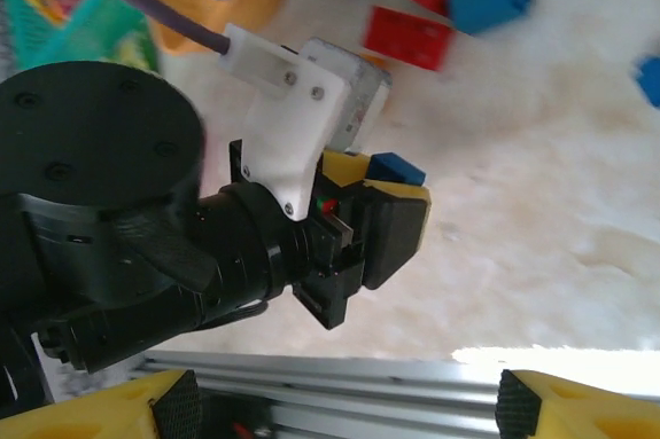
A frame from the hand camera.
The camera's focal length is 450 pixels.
In this image, is the red lego at [411, 39] narrower than 6 cm?
=> Yes.
